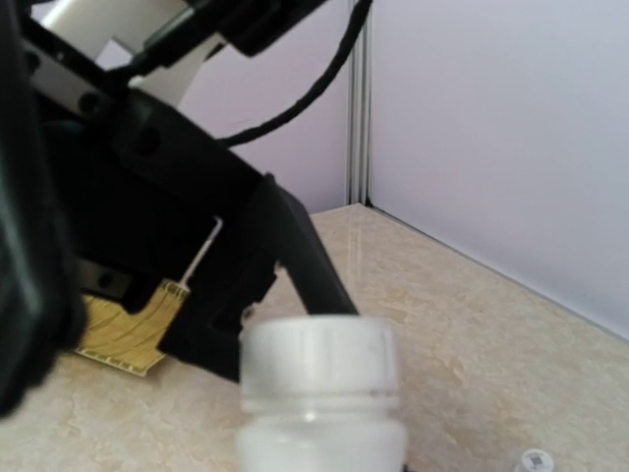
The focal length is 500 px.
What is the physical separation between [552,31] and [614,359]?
413 mm

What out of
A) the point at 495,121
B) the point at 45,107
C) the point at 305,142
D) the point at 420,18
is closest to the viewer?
the point at 45,107

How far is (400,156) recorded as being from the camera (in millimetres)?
902

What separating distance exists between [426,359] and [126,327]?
35.4 cm

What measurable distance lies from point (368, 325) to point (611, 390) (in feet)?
1.705

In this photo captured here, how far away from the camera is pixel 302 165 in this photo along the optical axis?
0.937 metres

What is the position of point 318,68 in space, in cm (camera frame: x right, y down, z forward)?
(1.7, -30.3, 87.9)

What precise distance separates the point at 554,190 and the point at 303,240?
1.979 feet

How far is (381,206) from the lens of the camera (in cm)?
98.4

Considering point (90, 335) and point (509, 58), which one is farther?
point (509, 58)

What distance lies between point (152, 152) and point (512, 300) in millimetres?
612

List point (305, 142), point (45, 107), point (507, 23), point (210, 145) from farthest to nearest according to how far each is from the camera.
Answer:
1. point (305, 142)
2. point (507, 23)
3. point (210, 145)
4. point (45, 107)

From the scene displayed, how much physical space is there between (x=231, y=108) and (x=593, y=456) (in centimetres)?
70.2

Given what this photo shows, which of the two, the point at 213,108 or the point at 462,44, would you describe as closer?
the point at 462,44

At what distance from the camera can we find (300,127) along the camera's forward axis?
0.903 metres

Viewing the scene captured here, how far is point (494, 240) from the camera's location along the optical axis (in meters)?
0.753

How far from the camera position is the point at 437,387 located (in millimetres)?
496

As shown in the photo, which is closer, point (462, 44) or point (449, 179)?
point (462, 44)

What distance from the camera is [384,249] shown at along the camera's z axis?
2.572 ft

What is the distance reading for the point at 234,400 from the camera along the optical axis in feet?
1.589

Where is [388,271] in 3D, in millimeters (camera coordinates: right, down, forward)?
(114, 51, 718)

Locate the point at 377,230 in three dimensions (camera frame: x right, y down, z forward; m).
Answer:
(0.116, -0.010, 0.849)

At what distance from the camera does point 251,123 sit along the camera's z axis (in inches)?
33.30
